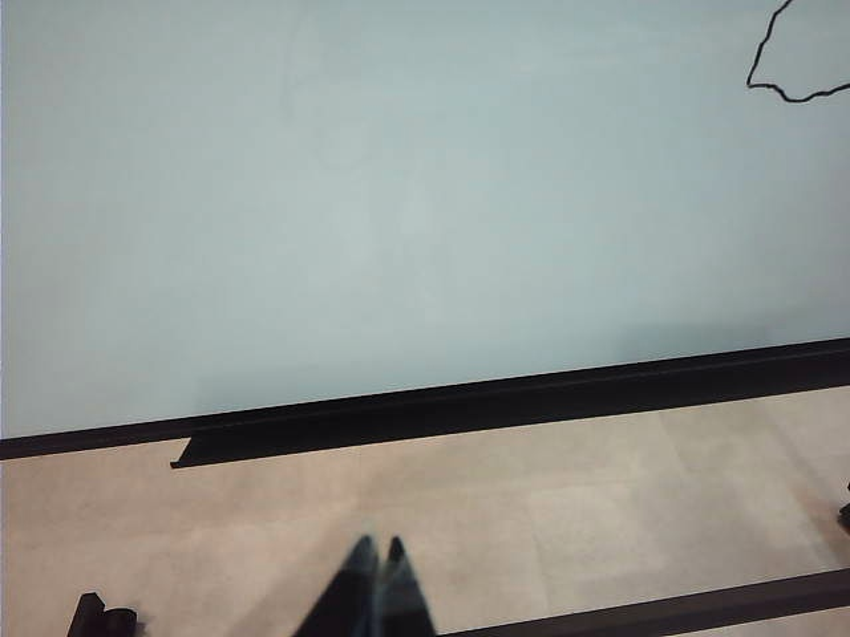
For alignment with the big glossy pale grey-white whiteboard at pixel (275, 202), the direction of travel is left.
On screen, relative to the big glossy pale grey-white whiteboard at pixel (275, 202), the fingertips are lower.
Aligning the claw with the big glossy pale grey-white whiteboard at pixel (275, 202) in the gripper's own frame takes 8.6 centimeters to the left and 3.0 centimeters down.
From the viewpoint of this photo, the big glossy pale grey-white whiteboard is 34.9 centimeters away.
